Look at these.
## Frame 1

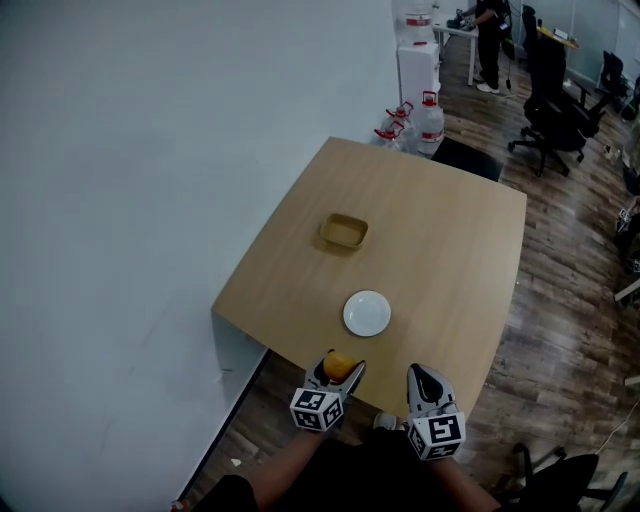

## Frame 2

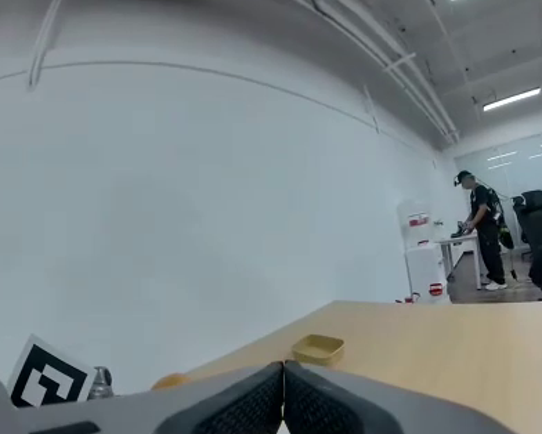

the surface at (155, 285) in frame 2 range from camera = 64.6 cm
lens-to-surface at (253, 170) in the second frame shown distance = 99.2 cm
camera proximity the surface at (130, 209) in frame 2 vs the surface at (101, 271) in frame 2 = the surface at (101, 271) in frame 2
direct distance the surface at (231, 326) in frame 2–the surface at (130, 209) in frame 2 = 57.2 cm
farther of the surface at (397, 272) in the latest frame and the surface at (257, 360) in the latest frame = the surface at (397, 272) in the latest frame
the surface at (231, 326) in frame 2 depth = 74.0 cm
